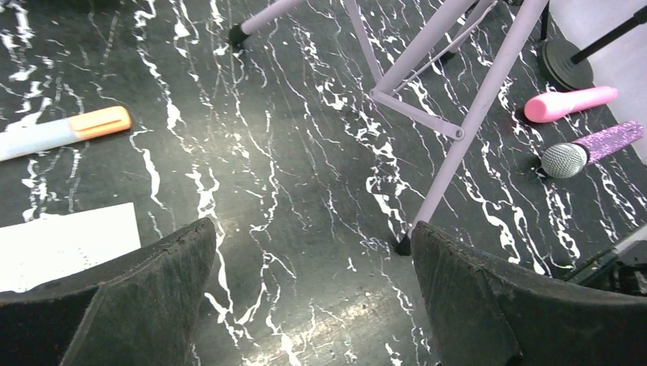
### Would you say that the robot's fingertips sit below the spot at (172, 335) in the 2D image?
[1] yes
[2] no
[2] no

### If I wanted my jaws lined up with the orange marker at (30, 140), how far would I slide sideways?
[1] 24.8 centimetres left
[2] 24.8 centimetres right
[1] 24.8 centimetres left

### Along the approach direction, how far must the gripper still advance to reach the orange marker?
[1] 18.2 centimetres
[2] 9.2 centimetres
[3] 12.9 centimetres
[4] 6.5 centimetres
[3] 12.9 centimetres

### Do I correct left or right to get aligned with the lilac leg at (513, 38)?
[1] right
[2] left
[1] right

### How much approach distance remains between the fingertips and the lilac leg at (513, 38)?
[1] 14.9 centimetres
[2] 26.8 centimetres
[1] 14.9 centimetres

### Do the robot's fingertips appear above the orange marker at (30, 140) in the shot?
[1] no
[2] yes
[1] no

